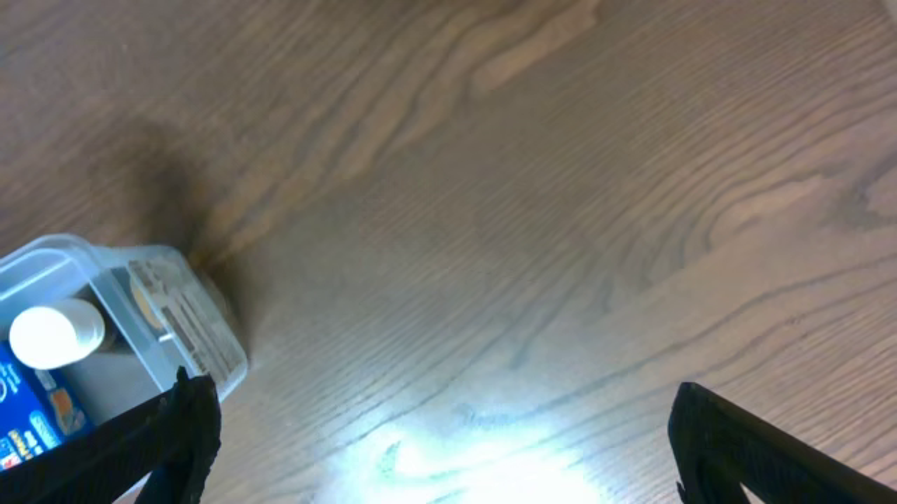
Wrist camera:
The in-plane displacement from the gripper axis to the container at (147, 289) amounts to 0.168m to the left and 0.054m down.
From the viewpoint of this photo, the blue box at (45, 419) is 0.295m away.
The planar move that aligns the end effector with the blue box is 0.262m to the left and 0.152m down.
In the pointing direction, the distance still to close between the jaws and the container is 0.149m.
